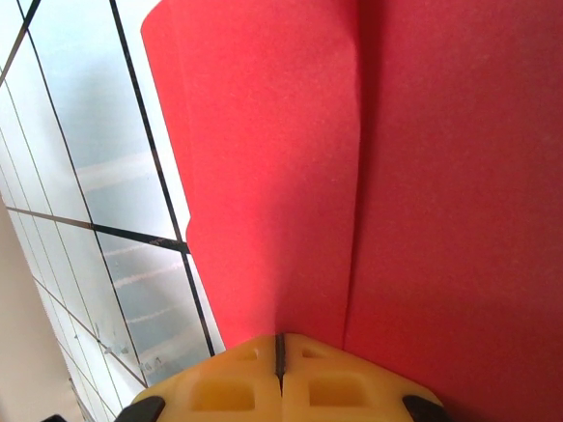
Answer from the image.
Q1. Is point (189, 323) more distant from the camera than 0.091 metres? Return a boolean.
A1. True

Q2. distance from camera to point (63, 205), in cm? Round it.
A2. 24 centimetres

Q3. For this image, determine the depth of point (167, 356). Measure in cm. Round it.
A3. 17 centimetres

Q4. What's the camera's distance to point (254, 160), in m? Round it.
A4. 0.08 metres

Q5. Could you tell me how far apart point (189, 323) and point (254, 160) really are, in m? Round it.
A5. 0.08 metres

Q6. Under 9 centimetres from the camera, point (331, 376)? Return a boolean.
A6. True

